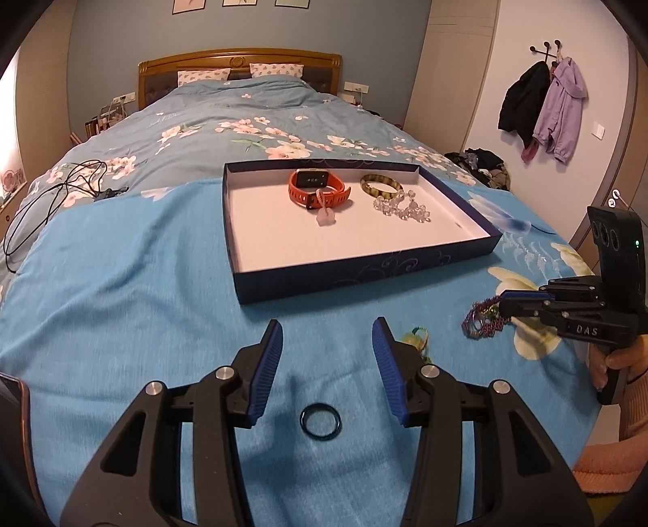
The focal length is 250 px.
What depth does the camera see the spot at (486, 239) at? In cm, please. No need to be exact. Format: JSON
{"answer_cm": 24}
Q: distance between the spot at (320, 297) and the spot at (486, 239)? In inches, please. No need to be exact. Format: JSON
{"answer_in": 8}
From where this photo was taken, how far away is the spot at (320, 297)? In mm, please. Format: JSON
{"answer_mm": 184}
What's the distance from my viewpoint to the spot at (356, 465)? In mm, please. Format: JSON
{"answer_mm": 100}
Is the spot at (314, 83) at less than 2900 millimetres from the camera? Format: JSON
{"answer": true}
